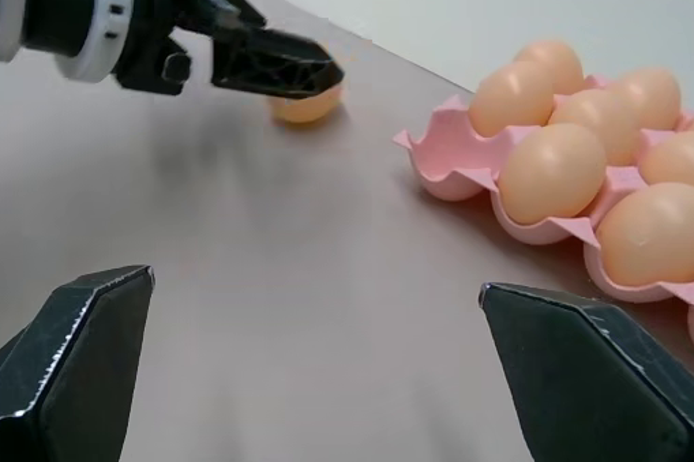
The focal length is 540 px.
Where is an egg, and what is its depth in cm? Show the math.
Location: (659, 233)
Edge pixels: (655, 185), (663, 280)
Span in pixels = √((663 − 655)² + (280 − 185)²) = 95 px
Physical span ≈ 3.9 cm
Depth = focal length × physical span ÷ span in pixels = 540 × 3.9 ÷ 95 = 22.2 cm
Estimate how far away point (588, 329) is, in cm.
7.3
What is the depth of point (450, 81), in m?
0.35
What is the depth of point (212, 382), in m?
0.20
